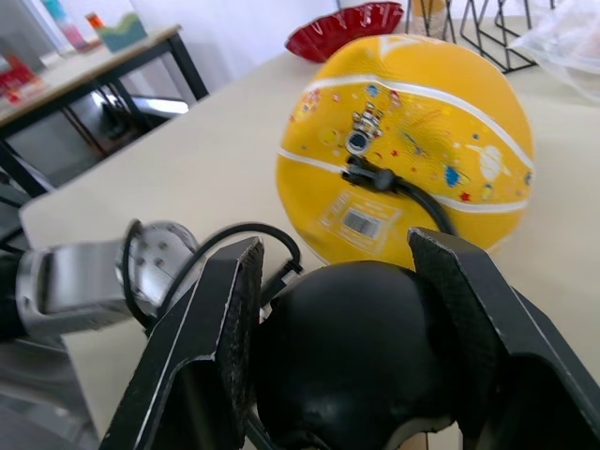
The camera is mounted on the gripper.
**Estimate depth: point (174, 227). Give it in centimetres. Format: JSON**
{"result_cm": 27.9}

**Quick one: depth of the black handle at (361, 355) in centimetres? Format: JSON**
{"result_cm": 6.7}

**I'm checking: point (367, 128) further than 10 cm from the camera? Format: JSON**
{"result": true}

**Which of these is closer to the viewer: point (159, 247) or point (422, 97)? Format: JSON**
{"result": "point (422, 97)"}

